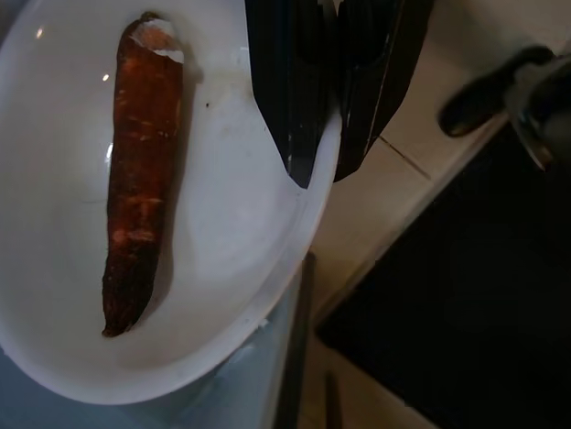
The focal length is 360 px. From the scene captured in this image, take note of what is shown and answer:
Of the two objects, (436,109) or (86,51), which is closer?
(86,51)

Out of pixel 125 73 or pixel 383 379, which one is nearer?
pixel 125 73

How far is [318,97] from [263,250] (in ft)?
0.21

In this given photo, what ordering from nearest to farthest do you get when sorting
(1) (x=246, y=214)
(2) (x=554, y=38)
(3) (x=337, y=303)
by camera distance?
(1) (x=246, y=214)
(2) (x=554, y=38)
(3) (x=337, y=303)

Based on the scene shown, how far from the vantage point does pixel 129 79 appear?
0.536 ft

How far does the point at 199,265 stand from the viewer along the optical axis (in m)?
0.14

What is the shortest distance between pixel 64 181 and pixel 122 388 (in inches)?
4.10

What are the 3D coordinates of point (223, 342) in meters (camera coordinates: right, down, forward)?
(-0.015, 0.031, 0.086)

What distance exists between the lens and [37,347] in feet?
0.40

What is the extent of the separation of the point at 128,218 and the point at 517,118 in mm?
501

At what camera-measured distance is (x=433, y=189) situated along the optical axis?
0.68m

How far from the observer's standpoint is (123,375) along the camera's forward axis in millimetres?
107

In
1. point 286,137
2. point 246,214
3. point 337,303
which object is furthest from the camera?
point 337,303

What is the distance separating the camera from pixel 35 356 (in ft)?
0.38

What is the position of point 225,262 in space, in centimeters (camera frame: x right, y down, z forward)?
(-2.2, 1.7, 13.0)

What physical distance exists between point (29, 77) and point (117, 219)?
0.254 ft

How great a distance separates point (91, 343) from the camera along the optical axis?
127 millimetres

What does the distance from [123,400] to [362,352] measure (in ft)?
2.56

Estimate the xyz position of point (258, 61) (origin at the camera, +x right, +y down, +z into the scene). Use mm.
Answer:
(-5, -29, 70)

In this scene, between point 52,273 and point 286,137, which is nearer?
point 286,137

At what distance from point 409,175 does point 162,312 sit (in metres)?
0.62

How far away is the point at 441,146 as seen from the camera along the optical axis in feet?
2.16

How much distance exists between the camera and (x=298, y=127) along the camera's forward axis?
7.5 centimetres
